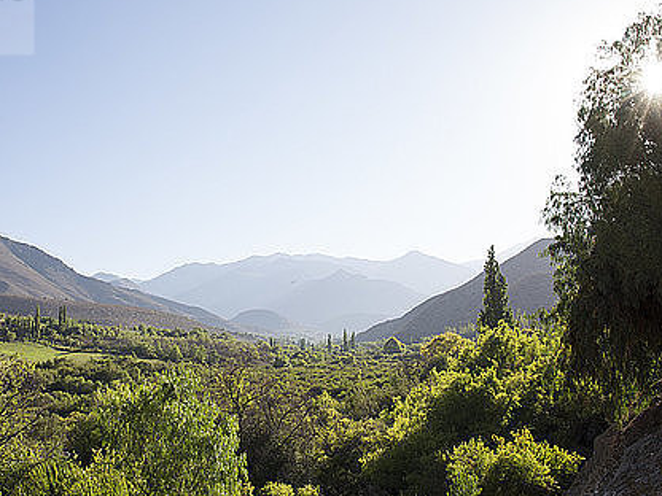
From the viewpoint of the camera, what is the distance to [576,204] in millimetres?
13752

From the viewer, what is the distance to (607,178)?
1302 centimetres

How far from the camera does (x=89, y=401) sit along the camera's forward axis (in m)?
49.3

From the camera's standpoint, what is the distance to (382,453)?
21.3 meters

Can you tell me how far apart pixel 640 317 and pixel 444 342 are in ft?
158

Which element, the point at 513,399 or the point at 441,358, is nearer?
the point at 513,399

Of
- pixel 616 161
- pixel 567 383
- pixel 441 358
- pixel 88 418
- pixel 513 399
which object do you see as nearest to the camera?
pixel 616 161

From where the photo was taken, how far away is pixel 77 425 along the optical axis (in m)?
29.1

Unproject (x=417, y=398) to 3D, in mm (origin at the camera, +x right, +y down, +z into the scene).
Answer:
(4099, 7325, 25879)

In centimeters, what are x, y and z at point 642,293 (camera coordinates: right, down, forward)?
(680, 102, 1240)

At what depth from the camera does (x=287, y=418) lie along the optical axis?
32.7 m

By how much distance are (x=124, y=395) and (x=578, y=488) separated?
11.8 m

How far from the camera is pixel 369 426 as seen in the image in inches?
1068

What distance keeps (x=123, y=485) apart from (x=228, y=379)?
22.1 metres

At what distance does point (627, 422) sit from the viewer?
13379 mm

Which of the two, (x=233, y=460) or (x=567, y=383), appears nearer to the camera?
(x=233, y=460)

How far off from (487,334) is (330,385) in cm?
4029

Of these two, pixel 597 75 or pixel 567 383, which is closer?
pixel 597 75

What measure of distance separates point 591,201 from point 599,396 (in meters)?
5.81

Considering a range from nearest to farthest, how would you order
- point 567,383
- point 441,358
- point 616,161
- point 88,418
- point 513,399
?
point 616,161, point 567,383, point 513,399, point 88,418, point 441,358

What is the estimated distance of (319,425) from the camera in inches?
1404

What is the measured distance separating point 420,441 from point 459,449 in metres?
4.42

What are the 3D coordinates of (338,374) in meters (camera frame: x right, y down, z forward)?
(0.81, 19.27, 79.58)
